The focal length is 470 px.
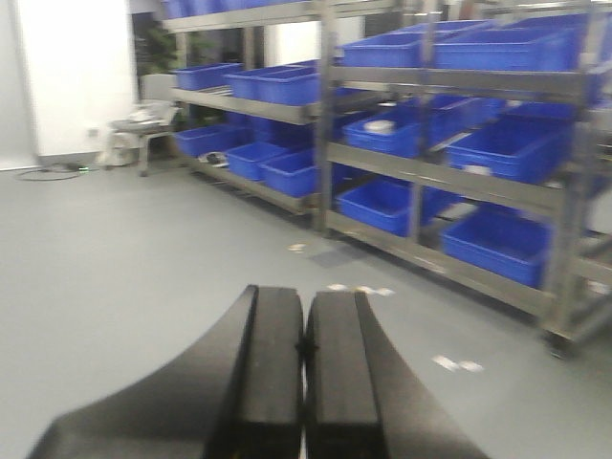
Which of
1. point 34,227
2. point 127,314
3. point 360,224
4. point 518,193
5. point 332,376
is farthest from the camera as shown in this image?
point 34,227

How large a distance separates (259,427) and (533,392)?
1.713 m

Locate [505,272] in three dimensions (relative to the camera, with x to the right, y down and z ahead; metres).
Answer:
(0.796, 0.240, 1.809)

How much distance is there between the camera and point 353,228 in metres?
2.475

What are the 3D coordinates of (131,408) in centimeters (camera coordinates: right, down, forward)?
(-2.3, 2.8, 6.7)

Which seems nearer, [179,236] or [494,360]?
[494,360]

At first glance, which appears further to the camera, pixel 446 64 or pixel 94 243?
pixel 94 243

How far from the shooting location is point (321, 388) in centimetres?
8.0

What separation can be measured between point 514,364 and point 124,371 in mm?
1343

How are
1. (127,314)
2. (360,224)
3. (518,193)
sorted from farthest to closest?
(360,224), (127,314), (518,193)

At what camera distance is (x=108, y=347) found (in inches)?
69.73

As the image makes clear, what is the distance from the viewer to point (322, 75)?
7.594ft

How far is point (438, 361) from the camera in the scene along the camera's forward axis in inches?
64.96

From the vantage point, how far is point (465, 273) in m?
1.954

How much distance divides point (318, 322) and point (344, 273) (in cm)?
222.7

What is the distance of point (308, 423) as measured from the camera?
0.075m

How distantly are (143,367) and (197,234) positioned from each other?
116.0cm

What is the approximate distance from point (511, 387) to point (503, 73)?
1040mm

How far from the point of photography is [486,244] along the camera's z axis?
2.140 metres

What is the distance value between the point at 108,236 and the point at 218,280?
0.918 m

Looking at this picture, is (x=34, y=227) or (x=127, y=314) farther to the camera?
(x=34, y=227)

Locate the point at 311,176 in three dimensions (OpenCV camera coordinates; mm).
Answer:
(90, -186, 2706)

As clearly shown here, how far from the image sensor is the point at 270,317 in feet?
0.335
